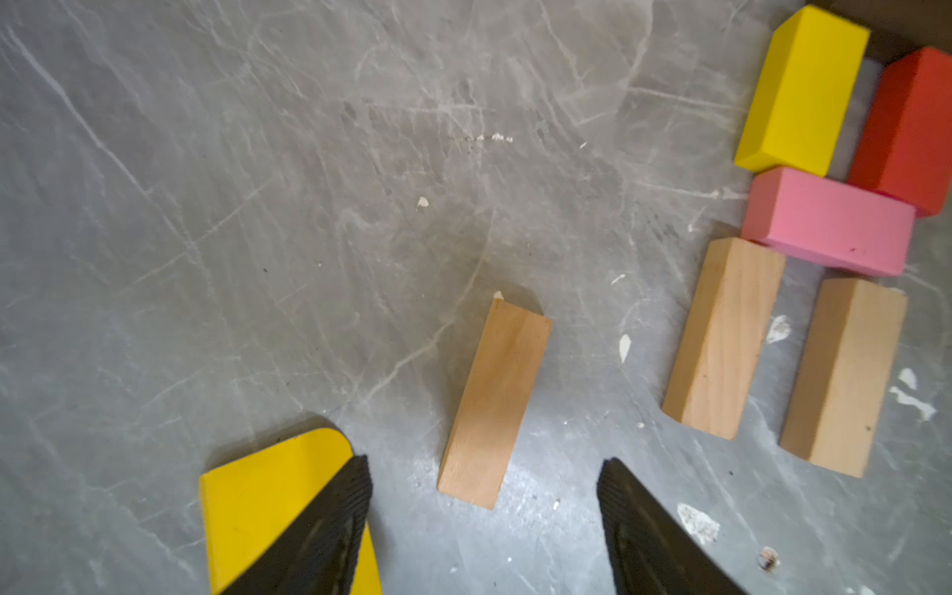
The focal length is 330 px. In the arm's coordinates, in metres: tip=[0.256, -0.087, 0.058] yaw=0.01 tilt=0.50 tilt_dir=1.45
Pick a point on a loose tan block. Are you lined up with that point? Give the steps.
Loose tan block: pixel (494, 402)
Spot straight below the gripper: (472, 427)
Offset right in the image ≈ 0.009 m
Offset up in the image ≈ 0.009 m
Image right, in the arm's axes = (cos(yaw), sin(yaw)) = (cos(0.01), sin(0.01)) = (1.000, 0.010)
Image up, in the arm's axes = (-sin(yaw), cos(yaw)) = (-0.010, 1.000)
Move = offset right * image right + offset up * image up = 0.009 * (1.000, 0.010) + 0.009 * (-0.010, 1.000) = (0.009, 0.009) m
Target = tip + move = (0.256, -0.087) + (0.009, 0.009) = (0.265, -0.078) m
Length of the move = sqrt(0.009^2 + 0.009^2) = 0.013 m
Lined up (within 0.02 m)? 0.013 < 0.02, so yes
